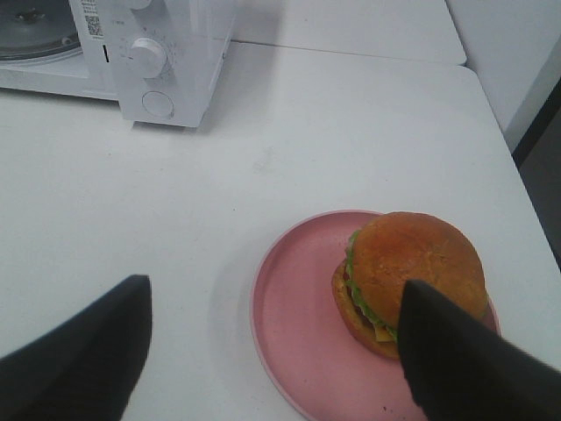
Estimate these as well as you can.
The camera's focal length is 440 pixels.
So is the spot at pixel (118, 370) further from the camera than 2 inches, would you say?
Yes.
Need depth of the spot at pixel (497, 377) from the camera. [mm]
About 78 millimetres.
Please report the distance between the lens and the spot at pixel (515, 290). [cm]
About 42 centimetres.
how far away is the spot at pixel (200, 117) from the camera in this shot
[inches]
About 20 inches.
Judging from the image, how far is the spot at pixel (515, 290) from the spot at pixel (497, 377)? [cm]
About 39 centimetres.
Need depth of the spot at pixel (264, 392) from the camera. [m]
About 0.34 metres.
